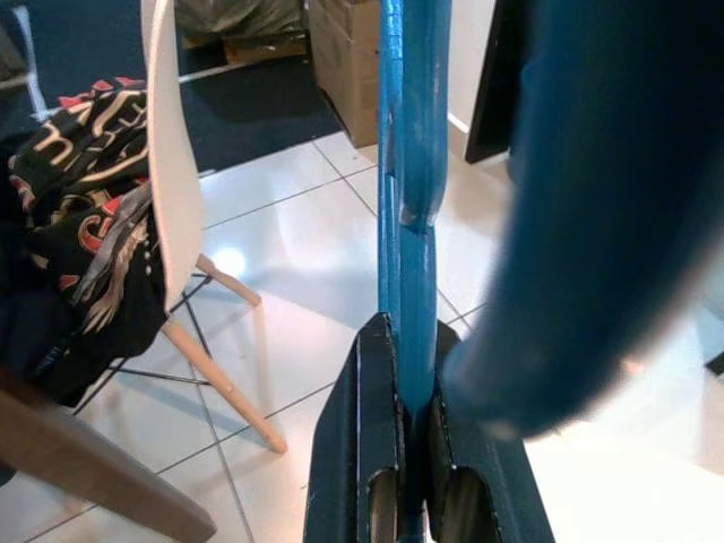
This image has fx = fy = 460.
> Which has the lower depth value, the surface at (241,351) or the surface at (372,424)?
The surface at (372,424).
> For my depth test, please say which of the surface at (351,191) and the surface at (718,161) is the farther object.
The surface at (351,191).
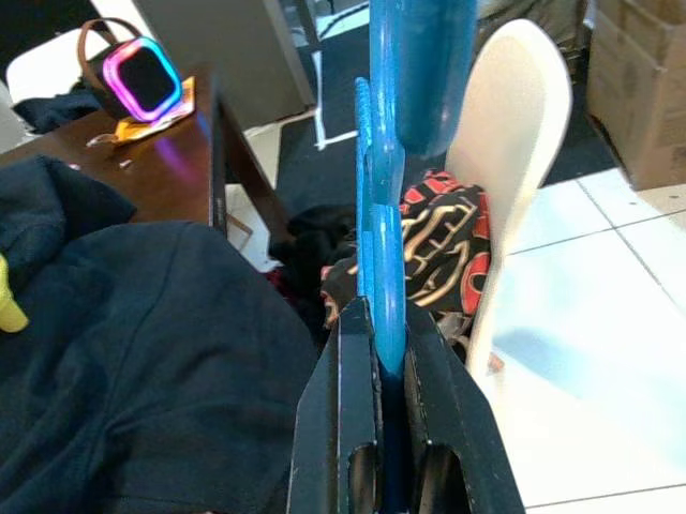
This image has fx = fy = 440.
> Which has the lower depth value, the surface at (245,357) or the surface at (345,432)?
The surface at (345,432).
> For my depth test, please say which of the surface at (112,286) and the surface at (97,339) is the farther object.
The surface at (112,286).
